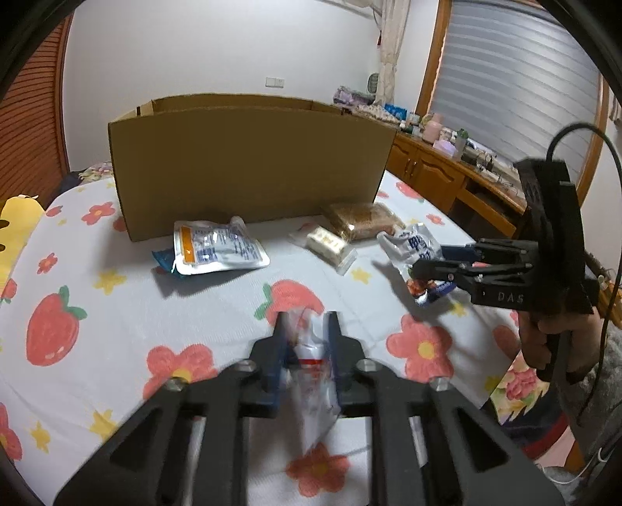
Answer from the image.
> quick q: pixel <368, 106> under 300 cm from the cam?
Yep
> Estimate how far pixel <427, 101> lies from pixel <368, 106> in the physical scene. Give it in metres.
0.529
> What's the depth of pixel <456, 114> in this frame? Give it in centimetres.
135.0
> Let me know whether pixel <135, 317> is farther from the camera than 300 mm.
Nope
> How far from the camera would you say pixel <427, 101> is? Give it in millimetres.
1508
